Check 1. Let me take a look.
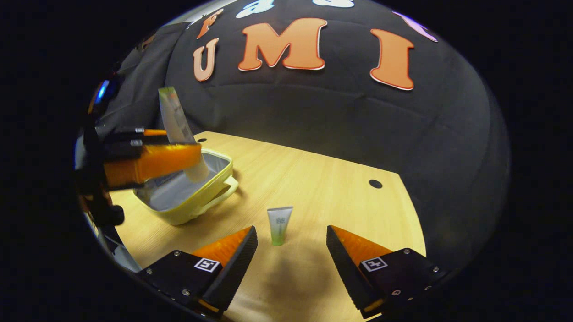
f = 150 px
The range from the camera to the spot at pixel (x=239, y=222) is 295mm.
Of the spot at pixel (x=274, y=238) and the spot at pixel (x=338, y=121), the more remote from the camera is the spot at pixel (x=338, y=121).
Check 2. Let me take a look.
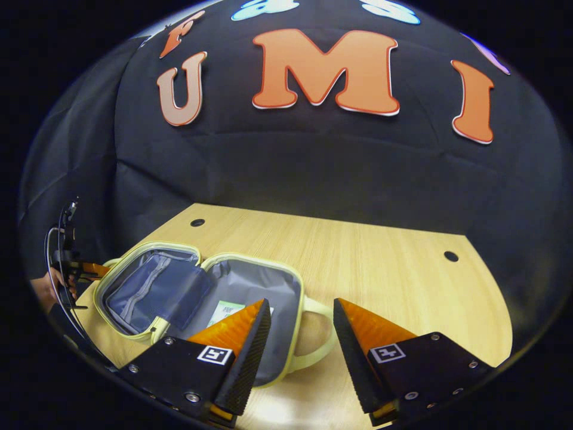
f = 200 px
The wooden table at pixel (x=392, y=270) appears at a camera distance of 407mm.
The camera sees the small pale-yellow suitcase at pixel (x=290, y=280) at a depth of 345mm.
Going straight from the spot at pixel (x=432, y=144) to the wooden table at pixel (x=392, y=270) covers 385mm.
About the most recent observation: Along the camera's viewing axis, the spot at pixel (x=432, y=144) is 353mm out.
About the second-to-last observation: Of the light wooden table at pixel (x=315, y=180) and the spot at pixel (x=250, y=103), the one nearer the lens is the light wooden table at pixel (x=315, y=180).
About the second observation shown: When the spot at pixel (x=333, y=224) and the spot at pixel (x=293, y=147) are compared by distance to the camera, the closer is the spot at pixel (x=293, y=147).
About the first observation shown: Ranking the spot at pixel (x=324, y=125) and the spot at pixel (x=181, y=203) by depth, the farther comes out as the spot at pixel (x=324, y=125).
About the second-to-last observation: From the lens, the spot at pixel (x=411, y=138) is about 405mm away.
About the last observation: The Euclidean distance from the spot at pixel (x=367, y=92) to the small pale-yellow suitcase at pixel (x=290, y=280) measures 506mm.
